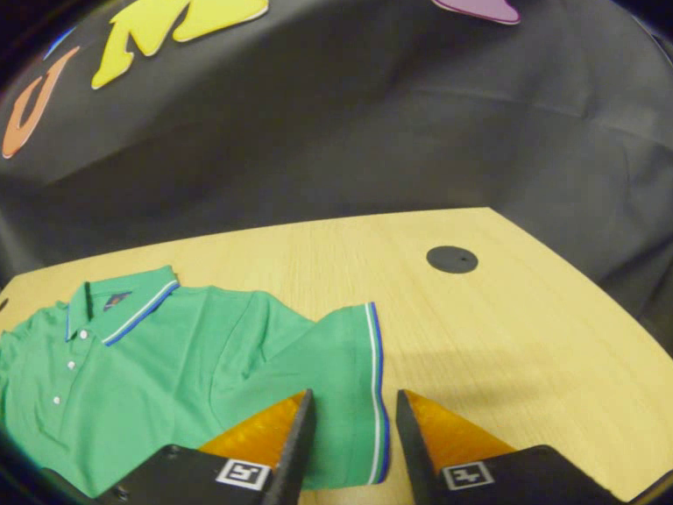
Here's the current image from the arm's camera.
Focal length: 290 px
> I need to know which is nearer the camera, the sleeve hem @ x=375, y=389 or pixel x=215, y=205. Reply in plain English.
Pretty sure it's the sleeve hem @ x=375, y=389.
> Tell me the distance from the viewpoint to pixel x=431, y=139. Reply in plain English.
The camera is 33.1 cm from pixel x=431, y=139.
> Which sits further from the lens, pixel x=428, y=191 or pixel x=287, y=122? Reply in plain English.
It would be pixel x=428, y=191.
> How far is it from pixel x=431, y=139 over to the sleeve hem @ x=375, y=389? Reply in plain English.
roughly 33.9 cm
